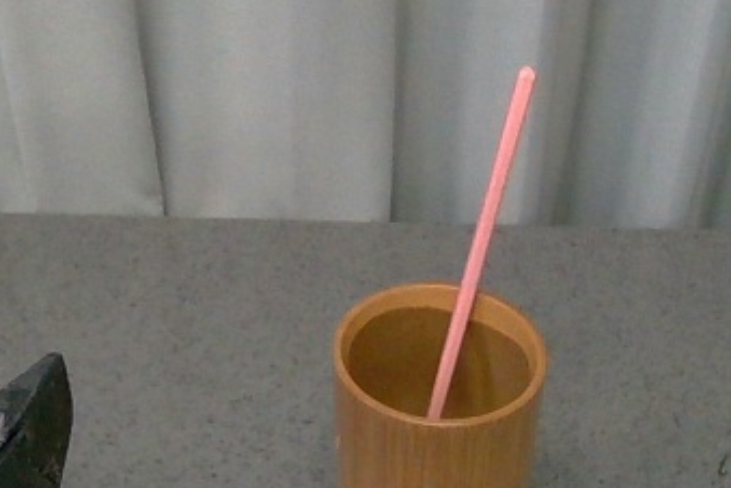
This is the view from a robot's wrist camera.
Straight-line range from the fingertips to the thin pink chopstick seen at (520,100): 26 cm.
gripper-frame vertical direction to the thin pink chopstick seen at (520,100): Down.
